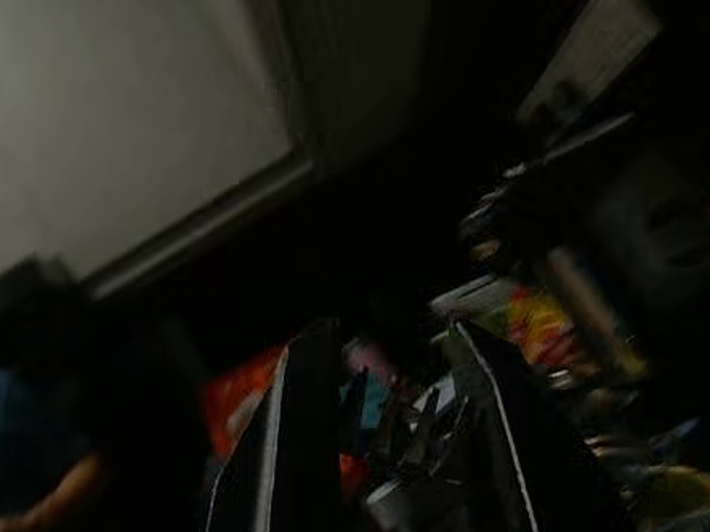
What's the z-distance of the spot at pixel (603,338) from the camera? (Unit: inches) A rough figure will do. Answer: 22in
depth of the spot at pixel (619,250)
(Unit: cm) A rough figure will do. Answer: 56cm
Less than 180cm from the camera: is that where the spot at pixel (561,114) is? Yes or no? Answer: Yes
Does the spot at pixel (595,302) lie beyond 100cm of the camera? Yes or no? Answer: No
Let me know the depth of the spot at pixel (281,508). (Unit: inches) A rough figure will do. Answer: 3in
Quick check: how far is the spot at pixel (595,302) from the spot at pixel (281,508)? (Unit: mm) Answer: 539mm
